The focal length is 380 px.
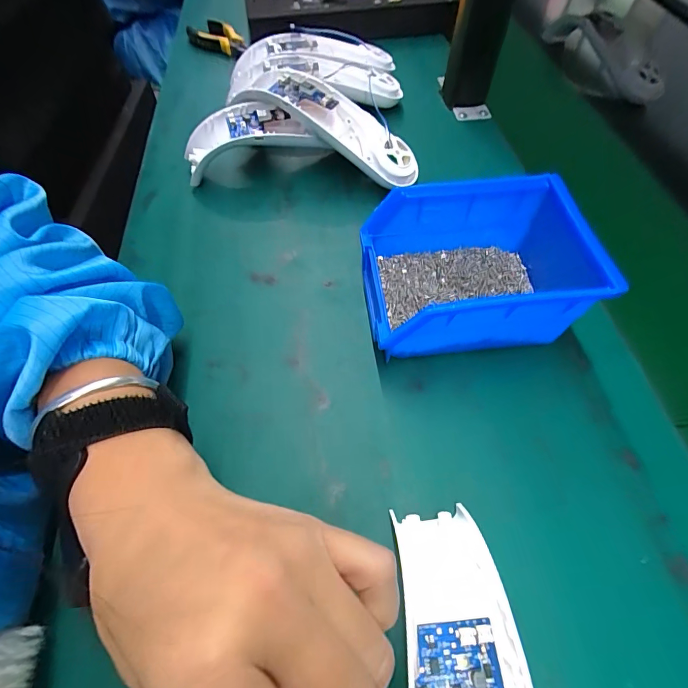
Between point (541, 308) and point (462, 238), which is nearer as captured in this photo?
point (541, 308)

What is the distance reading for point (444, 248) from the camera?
0.306 meters

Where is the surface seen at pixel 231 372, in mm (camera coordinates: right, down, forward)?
(-81, 21, 276)

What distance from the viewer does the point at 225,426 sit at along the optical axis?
250 millimetres

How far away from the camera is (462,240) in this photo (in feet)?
0.990

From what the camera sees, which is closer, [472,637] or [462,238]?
[472,637]

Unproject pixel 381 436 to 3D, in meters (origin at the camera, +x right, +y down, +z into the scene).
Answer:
(0.024, 0.060, 0.248)

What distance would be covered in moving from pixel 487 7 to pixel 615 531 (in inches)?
18.73

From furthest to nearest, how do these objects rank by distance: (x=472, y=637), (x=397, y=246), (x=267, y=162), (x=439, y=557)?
1. (x=267, y=162)
2. (x=397, y=246)
3. (x=439, y=557)
4. (x=472, y=637)

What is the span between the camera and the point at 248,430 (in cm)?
24.7

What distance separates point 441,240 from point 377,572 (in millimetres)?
241

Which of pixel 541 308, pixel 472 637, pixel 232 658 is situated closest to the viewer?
pixel 232 658

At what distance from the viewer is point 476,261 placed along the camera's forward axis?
0.304 meters

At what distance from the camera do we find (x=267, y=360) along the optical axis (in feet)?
0.920

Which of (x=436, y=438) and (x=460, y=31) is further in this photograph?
(x=460, y=31)

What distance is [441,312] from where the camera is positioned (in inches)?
8.50

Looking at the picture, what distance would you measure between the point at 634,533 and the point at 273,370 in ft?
0.791

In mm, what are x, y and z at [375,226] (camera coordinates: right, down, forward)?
(24, -89, 288)

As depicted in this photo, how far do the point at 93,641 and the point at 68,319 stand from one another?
0.544 ft

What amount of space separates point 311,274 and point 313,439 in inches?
5.65

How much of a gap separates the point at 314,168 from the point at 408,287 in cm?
19.6

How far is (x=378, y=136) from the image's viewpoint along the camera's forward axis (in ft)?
1.169

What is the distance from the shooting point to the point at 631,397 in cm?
26.2
